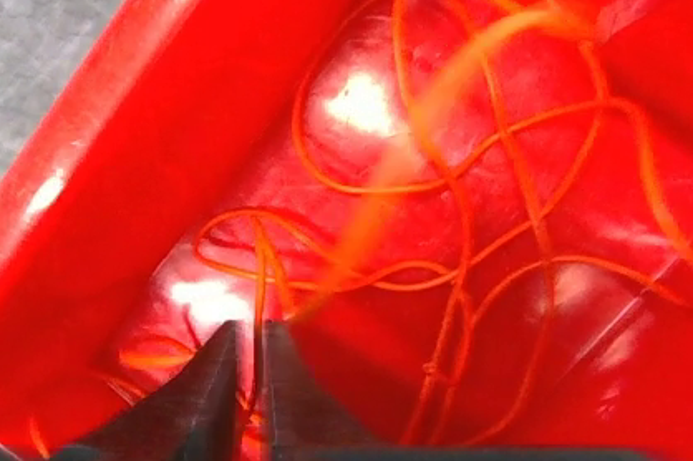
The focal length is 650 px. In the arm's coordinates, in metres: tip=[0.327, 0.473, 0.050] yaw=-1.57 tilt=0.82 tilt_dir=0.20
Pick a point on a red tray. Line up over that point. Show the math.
Red tray: at (164, 135)
Spot straight below the gripper: (273, 319)
Gap right in the picture ≈ -0.007 m
Gap up in the picture ≈ 0.042 m
Picture right, in the arm's axes = (cos(yaw), sin(yaw)) = (cos(-1.57), sin(-1.57)) = (0.001, -1.000)
Picture up, in the arm's axes = (-sin(yaw), cos(yaw)) = (1.000, 0.001)
Move = gap right × picture right + gap up × picture up = -0.007 × (0.001, -1.000) + 0.042 × (1.000, 0.001) = (0.042, 0.007) m
Target = tip + move = (0.327, 0.473) + (0.042, 0.007) = (0.369, 0.480) m
Distance to move = √(0.042² + 0.007²) = 0.043 m
Lined up to begin with (within 0.02 m)? 0.043 ≥ 0.02, so no
